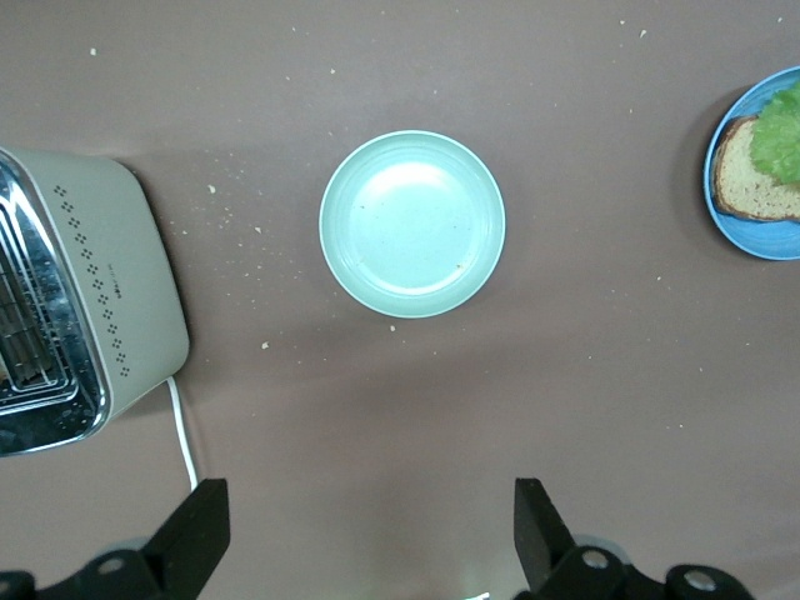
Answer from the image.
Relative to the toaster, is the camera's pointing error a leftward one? no
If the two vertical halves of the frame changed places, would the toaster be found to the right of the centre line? yes
